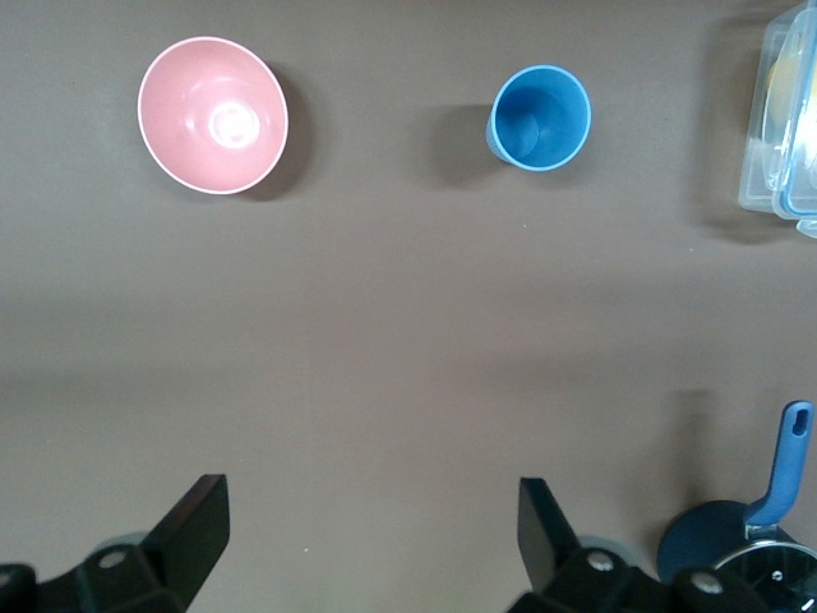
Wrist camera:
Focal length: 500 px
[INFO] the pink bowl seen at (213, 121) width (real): 13 cm.
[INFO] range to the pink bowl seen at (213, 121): 49 cm.
